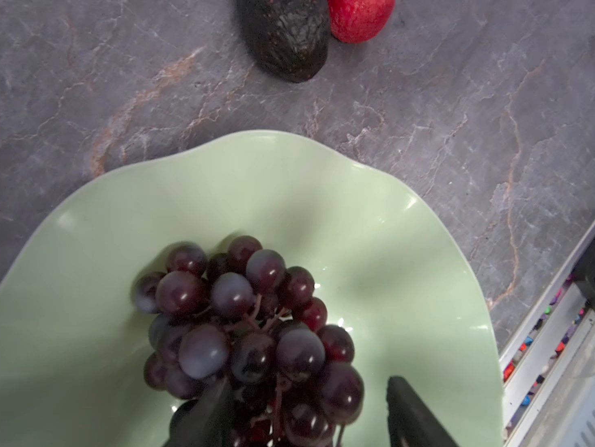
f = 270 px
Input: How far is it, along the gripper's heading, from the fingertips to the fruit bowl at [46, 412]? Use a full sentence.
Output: The gripper's remaining advance to be level with the fruit bowl at [46, 412] is 0.7 centimetres.
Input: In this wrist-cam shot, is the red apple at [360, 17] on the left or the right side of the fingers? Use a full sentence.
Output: To bring the tool in line with the red apple at [360, 17], nudge it right.
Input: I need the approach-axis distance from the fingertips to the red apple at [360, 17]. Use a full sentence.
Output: Along the tool axis, the red apple at [360, 17] sits beyond the tool tip by 15.8 centimetres.
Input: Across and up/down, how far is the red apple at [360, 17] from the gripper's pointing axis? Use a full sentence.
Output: The sideways and vertical offset from the gripper's axis to the red apple at [360, 17] is 4.0 centimetres right and 12.9 centimetres up.
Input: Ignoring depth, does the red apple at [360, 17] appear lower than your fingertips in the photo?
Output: No.
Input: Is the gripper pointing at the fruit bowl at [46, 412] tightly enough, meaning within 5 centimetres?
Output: No
